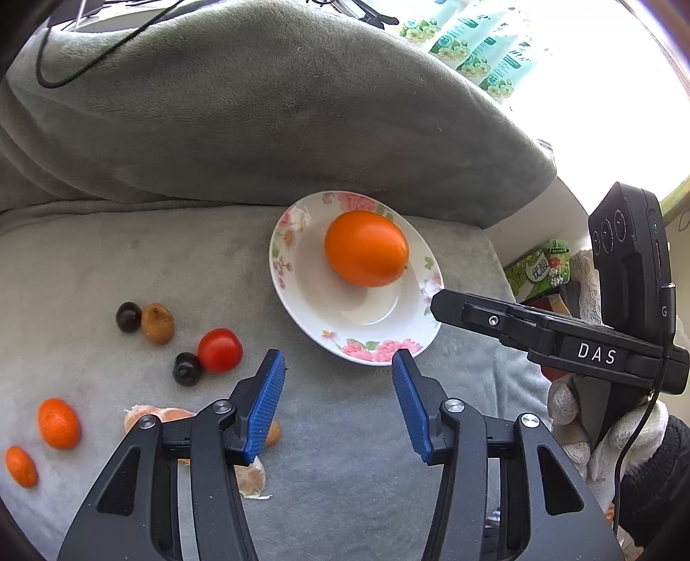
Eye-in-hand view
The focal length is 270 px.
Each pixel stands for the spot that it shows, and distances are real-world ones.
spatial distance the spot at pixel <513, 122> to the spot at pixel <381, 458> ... 37.4 cm
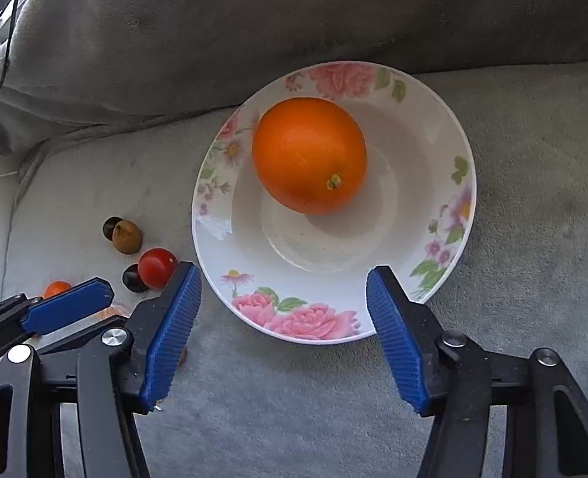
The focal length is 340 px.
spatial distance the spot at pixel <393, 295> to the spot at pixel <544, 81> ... 20.4 cm
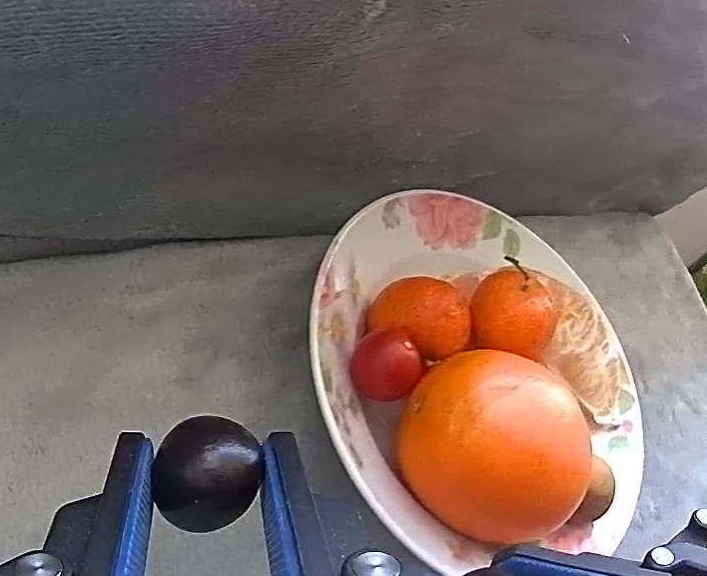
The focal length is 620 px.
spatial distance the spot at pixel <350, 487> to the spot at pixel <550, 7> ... 18.7 cm
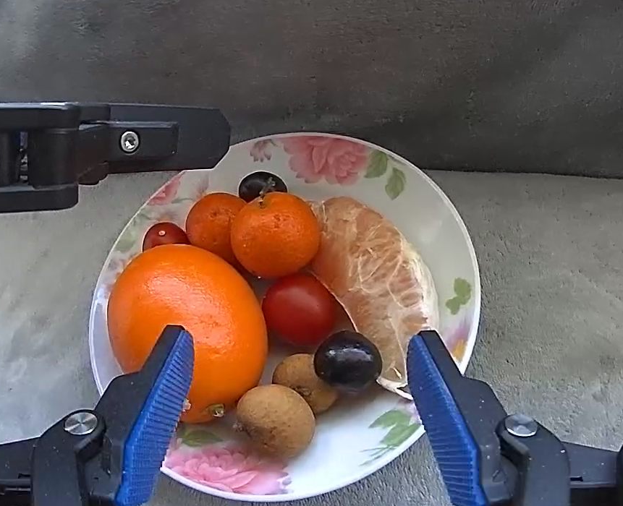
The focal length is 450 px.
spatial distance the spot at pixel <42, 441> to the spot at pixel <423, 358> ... 8.5 cm
